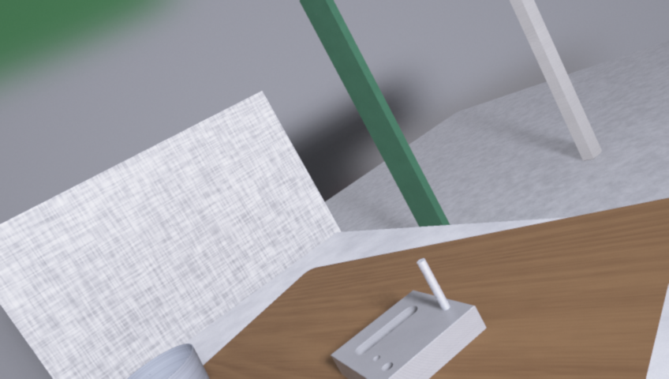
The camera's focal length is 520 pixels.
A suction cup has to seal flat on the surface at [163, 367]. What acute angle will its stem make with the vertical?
Approx. 85°.
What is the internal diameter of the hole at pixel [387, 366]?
Approx. 0.011 m.
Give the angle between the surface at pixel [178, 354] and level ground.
Approx. 86°.
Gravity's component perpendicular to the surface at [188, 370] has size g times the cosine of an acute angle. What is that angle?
Approx. 85°.
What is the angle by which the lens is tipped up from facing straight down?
Approx. 81°.
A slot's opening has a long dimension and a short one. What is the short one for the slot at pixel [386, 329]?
Approx. 0.019 m.
